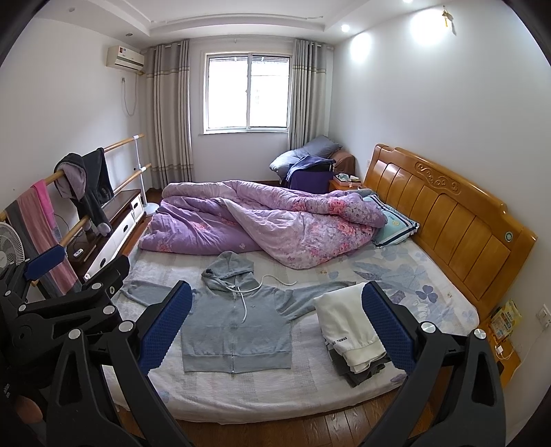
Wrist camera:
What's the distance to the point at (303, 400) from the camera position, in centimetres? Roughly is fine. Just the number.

53

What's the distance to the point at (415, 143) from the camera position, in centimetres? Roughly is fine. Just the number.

144

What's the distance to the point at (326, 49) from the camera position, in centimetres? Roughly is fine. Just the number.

253

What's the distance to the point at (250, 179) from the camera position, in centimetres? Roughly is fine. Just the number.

346

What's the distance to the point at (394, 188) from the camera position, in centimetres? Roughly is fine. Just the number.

162

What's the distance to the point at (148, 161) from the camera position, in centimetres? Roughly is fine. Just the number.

297

